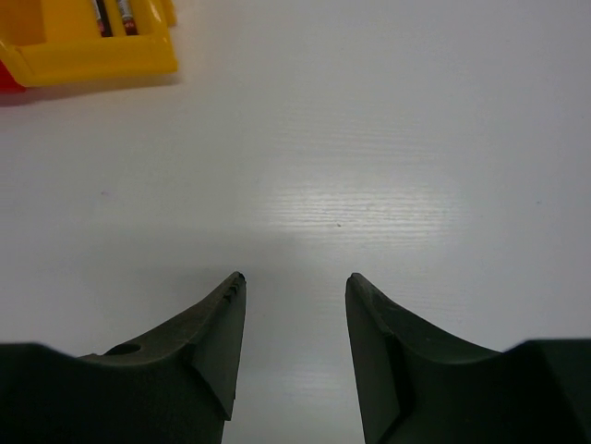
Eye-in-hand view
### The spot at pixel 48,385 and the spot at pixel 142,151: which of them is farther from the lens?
spot at pixel 142,151

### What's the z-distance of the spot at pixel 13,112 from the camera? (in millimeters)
296

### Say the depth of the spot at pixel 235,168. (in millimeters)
306

